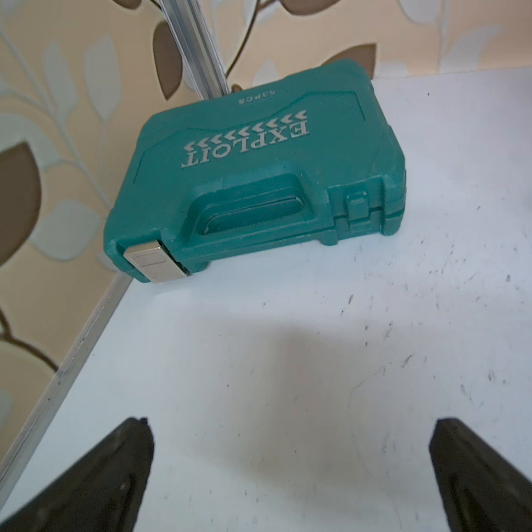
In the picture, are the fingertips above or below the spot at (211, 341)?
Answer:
below
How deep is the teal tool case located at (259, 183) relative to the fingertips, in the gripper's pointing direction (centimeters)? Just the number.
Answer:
17.8
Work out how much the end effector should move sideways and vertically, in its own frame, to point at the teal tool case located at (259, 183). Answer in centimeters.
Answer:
left: 2.6 and up: 3.5
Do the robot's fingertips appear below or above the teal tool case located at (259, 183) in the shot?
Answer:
below
